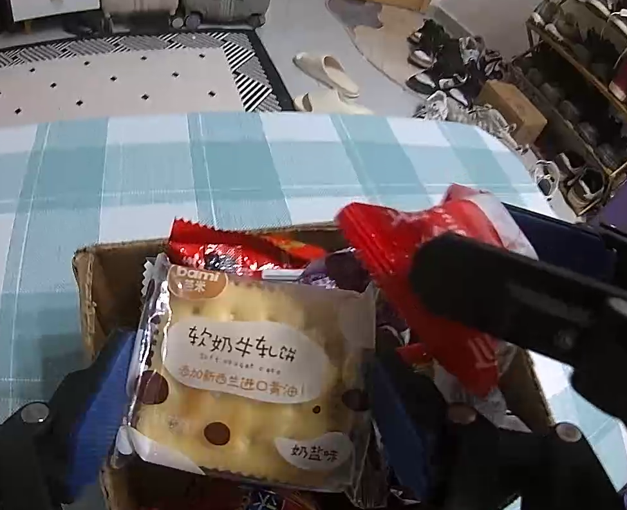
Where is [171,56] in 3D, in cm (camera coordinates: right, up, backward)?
(-50.5, 73.3, -126.8)

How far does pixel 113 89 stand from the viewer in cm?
110.9

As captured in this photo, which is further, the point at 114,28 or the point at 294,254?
the point at 114,28

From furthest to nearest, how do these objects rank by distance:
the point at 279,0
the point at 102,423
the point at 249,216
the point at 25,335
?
the point at 279,0
the point at 249,216
the point at 25,335
the point at 102,423

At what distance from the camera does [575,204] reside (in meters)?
1.512

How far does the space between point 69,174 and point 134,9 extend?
141.2cm

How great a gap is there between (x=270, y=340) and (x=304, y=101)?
1.231 meters

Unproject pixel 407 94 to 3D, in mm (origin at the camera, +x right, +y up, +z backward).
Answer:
(408, 654, -1534)

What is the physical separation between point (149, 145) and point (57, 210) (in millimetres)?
124

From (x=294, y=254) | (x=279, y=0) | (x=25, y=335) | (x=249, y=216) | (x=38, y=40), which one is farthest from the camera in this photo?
(x=279, y=0)

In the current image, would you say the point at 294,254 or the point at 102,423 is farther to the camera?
the point at 294,254

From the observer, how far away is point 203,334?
10.9cm

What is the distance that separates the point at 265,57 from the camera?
138.4 cm

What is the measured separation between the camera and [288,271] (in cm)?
18.9

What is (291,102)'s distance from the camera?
123.6cm

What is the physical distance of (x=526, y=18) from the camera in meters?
1.766

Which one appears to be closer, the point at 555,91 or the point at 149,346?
the point at 149,346

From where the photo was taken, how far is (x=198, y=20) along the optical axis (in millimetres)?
1394

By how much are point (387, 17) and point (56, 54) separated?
72.89 inches

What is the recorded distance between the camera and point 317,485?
0.097m

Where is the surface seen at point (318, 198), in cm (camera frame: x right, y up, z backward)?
(0.6, 5.9, -41.9)

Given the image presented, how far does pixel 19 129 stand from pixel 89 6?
1375 millimetres

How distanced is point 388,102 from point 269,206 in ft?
4.032
